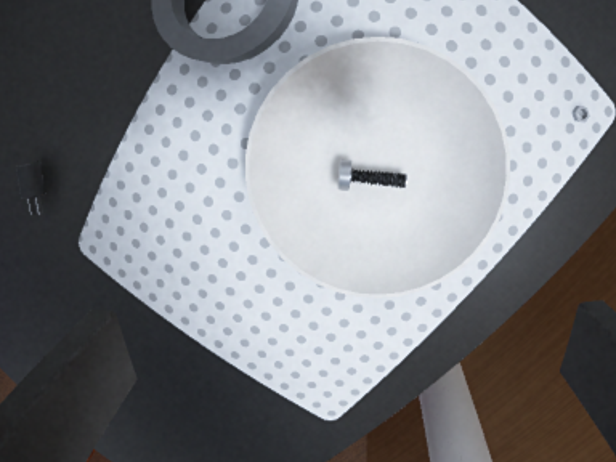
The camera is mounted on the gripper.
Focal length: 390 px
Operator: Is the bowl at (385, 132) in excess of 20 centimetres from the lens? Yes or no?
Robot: yes
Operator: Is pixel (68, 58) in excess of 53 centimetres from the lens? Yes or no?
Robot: no
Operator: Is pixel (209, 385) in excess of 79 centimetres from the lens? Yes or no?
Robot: no
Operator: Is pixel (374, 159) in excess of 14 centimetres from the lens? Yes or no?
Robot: yes
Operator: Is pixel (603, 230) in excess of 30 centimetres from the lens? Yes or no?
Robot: yes
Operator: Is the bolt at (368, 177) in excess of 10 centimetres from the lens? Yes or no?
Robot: yes
